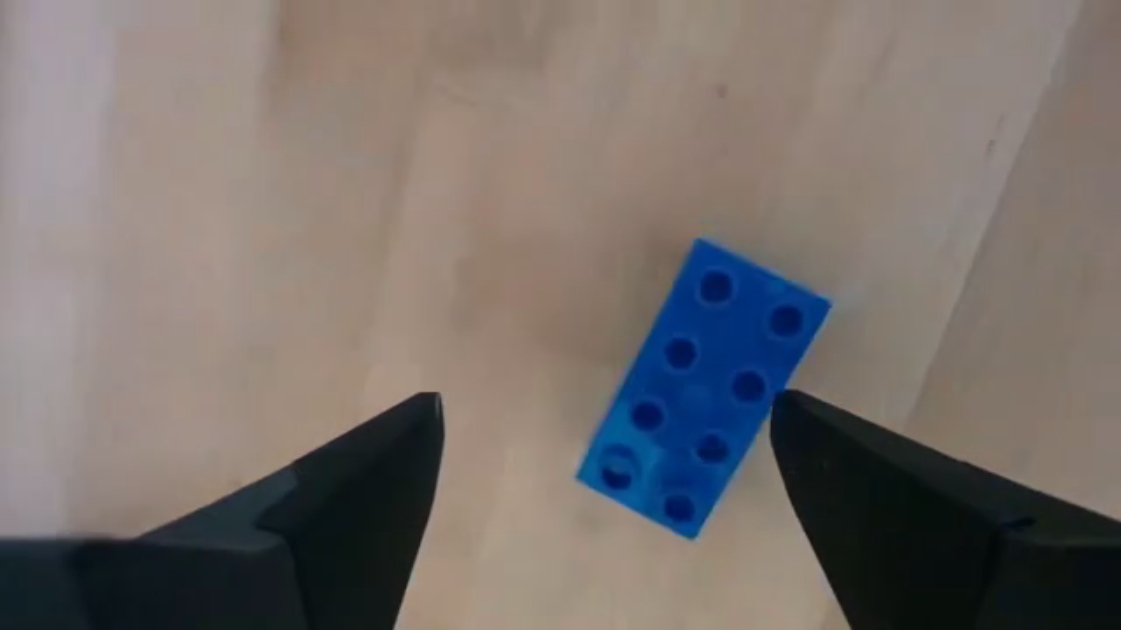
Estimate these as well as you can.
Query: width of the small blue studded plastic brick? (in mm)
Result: 29 millimetres.
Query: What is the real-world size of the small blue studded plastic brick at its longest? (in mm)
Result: 60 millimetres.
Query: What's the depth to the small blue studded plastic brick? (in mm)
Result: 118 millimetres.
